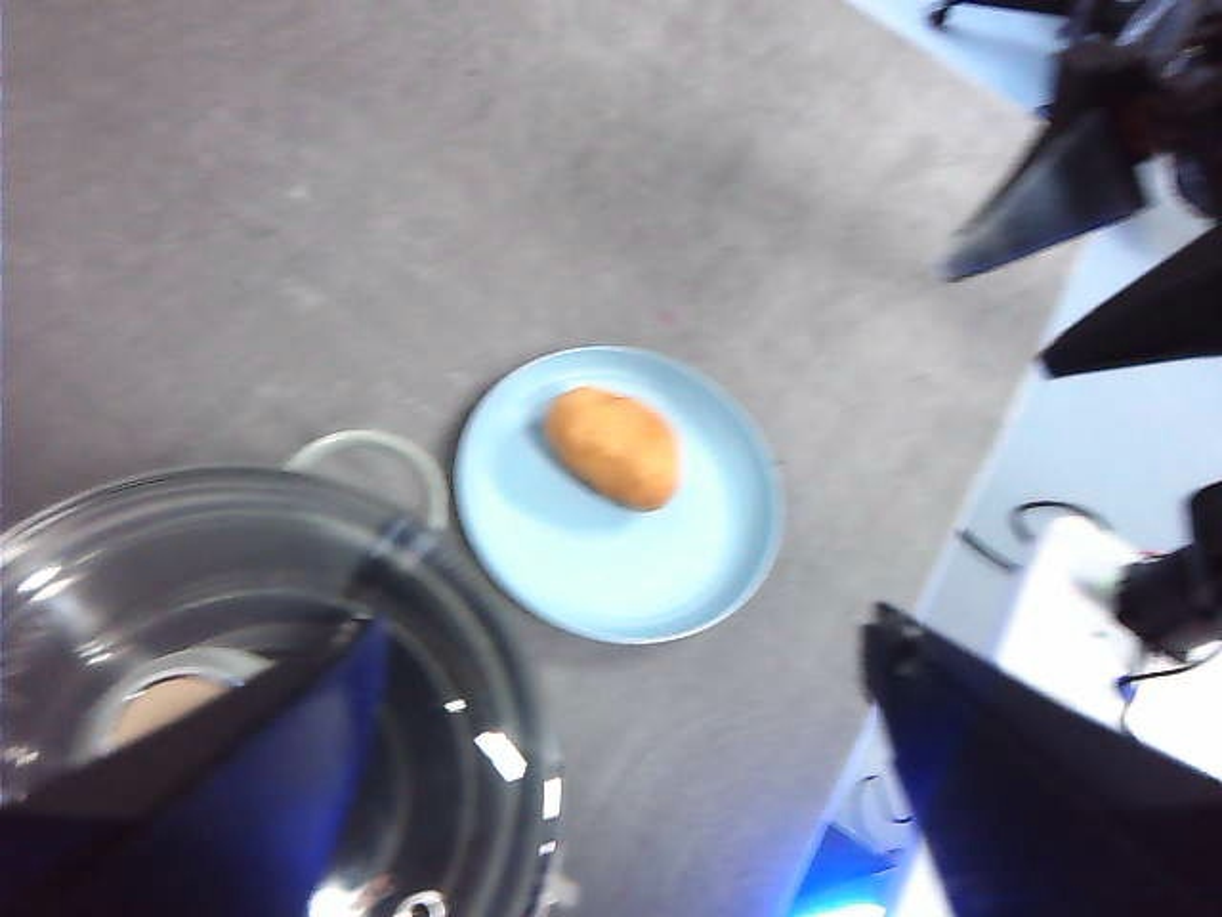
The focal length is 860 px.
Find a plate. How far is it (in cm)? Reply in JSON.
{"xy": [611, 554], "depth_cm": 52.3}
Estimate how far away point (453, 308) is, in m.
0.584
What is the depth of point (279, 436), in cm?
51.4
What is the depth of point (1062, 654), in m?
0.593
